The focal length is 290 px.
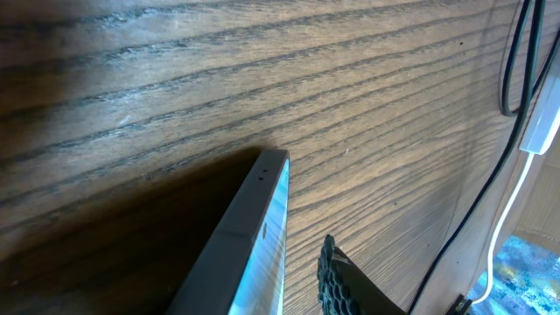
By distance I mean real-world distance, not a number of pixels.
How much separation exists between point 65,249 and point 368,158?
0.389 feet

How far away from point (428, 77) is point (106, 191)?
154 mm

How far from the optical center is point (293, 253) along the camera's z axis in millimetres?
123

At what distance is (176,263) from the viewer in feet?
0.277

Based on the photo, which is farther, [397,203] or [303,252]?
[397,203]

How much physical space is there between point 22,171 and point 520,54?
0.339m

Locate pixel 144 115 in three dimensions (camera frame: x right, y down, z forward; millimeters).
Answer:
(-31, -10, 65)

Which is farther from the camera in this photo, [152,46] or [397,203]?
[397,203]

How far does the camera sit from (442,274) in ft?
1.132

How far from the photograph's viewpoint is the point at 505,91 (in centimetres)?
24.0

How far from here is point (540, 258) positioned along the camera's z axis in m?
0.756

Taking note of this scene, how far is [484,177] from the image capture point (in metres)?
0.316

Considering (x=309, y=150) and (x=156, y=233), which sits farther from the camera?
(x=309, y=150)

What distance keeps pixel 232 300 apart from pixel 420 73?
14.1cm

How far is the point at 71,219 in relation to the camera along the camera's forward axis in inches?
2.45

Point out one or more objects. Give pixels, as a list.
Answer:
- screen (266, 254)

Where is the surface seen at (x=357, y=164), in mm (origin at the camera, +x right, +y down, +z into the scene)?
(36, 3, 132)

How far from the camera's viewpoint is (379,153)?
14.2 cm
